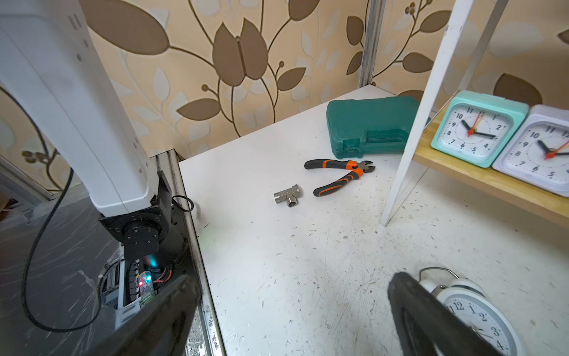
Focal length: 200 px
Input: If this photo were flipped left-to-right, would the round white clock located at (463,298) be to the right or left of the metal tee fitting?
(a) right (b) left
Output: b
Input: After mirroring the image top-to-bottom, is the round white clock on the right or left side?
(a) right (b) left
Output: a
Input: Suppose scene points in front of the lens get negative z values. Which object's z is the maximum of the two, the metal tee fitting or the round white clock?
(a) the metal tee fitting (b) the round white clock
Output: b
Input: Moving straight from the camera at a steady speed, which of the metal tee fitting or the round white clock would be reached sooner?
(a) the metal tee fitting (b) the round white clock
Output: b
